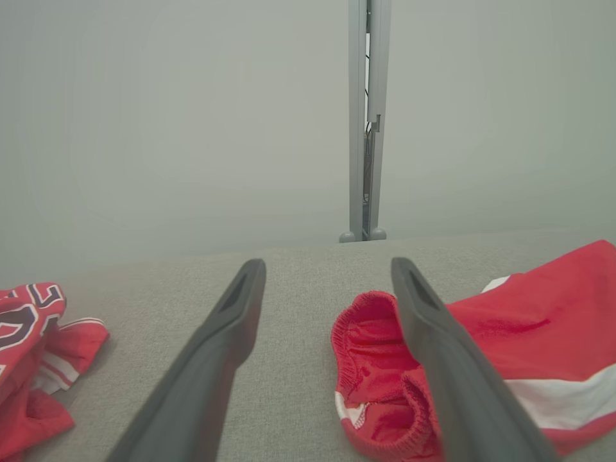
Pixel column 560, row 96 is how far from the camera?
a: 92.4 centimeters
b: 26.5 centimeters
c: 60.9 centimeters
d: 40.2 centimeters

c

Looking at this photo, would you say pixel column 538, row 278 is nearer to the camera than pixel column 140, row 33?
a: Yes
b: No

a

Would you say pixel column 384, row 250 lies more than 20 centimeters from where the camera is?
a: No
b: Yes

b

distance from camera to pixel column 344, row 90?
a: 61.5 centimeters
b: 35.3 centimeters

a

